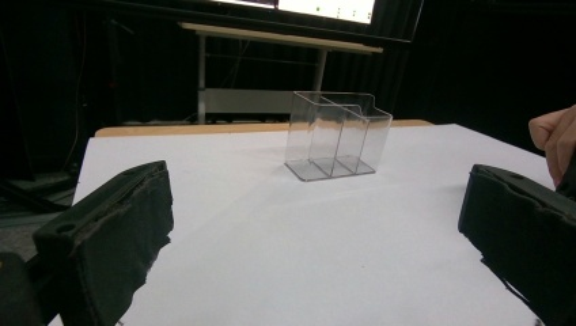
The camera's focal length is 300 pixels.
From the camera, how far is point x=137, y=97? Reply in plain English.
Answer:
Somewhere near 2.02 meters.
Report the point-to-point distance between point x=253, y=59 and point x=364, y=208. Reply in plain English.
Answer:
Straight line: 1.86 meters.
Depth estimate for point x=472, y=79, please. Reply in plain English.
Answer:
Roughly 1.41 meters from the viewpoint.
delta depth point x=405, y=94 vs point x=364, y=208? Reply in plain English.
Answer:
I'd say 1.29 meters.
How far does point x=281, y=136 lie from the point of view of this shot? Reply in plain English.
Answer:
About 0.52 meters.
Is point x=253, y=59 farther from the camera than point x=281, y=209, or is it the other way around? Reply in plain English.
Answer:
It would be point x=253, y=59.
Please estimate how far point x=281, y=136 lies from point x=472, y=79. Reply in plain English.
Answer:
Close to 1.32 meters.
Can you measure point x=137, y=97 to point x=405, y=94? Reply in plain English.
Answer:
My estimate is 1.73 meters.
